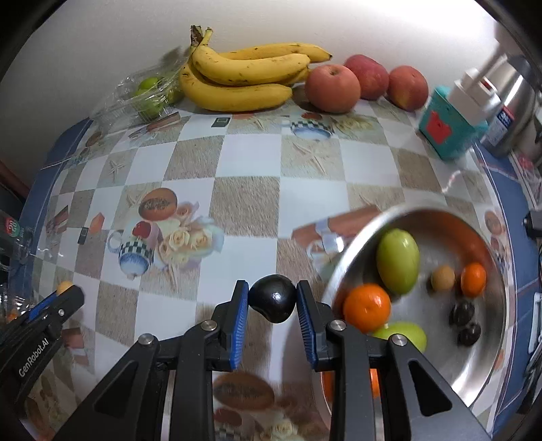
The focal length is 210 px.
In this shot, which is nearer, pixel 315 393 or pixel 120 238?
pixel 315 393

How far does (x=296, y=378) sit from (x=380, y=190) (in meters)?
0.195

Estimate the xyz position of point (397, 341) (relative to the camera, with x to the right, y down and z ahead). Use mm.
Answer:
(52, 44, 64)

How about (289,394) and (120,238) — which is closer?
(289,394)

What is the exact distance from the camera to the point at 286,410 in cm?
12.8

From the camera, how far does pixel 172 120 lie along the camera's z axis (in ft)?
0.838

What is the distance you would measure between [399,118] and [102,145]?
0.501 m

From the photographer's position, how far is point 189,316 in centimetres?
16.2

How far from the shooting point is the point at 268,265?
17.4cm

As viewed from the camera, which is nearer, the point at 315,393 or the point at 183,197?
the point at 315,393

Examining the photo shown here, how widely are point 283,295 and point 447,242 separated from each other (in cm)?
18.6

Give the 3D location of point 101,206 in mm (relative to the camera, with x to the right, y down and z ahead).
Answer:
(-227, -37, 212)

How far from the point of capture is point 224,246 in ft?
0.597

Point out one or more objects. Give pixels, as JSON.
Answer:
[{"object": "bowl", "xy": [474, 356]}]

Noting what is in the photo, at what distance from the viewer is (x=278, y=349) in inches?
5.88

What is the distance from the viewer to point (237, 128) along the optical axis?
0.755 feet

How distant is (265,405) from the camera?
0.131 meters

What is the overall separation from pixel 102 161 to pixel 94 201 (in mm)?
79
